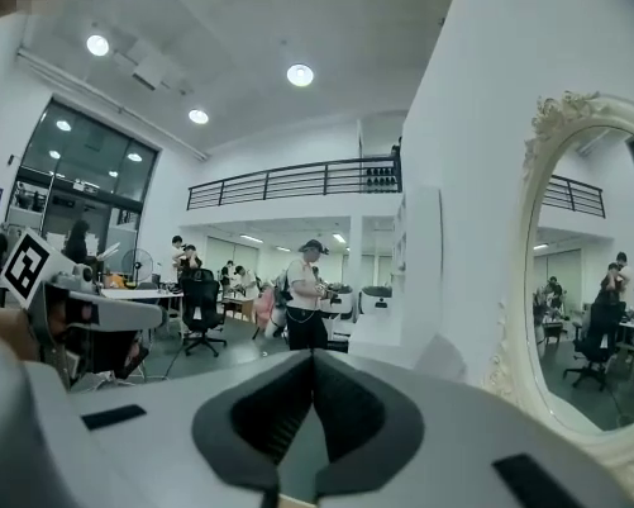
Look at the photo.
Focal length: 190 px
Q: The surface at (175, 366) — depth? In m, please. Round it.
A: The depth is 1.65 meters.
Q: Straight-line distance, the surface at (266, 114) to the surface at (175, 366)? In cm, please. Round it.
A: The distance is about 557 centimeters.
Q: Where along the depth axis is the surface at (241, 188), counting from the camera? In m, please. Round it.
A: About 4.58 meters.
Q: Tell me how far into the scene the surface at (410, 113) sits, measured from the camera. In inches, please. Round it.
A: About 78 inches.
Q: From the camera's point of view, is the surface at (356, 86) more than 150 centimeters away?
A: Yes.
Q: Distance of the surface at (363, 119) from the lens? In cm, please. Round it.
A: Roughly 402 centimeters from the viewpoint.
